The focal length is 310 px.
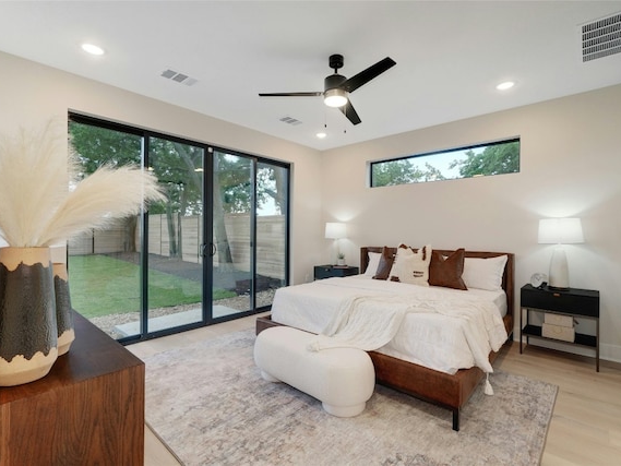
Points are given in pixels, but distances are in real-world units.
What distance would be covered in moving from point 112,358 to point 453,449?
1.96 metres

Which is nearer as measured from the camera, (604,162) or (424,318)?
(424,318)

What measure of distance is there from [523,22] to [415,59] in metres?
0.82

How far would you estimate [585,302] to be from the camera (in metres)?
2.94

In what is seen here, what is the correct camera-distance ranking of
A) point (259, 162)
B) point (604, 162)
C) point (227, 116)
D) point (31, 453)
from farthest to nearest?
point (259, 162), point (227, 116), point (604, 162), point (31, 453)

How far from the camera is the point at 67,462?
0.84 m

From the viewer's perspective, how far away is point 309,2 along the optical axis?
7.07ft

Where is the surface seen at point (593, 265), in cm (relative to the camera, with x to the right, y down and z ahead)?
(303, 35, 324)

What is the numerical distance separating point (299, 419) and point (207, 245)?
2.85 metres

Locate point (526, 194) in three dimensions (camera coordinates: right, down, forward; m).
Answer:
(2.61, -0.46, 3.68)

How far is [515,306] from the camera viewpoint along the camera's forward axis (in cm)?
370

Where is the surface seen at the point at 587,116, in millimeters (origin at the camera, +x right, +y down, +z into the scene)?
(3006, -1266, 3285)

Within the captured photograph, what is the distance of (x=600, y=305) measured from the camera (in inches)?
126

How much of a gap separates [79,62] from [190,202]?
182 cm

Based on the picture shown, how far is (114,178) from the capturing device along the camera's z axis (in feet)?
3.21

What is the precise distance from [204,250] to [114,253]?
3.51 feet

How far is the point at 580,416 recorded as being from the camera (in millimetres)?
2215

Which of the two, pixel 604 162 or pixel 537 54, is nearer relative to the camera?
pixel 537 54

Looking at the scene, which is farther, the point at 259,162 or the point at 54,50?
the point at 259,162

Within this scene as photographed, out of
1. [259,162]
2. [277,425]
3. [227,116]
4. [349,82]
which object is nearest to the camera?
[277,425]

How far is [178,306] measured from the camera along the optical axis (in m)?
4.22

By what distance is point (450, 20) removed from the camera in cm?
229

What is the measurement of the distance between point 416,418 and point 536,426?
31.5 inches
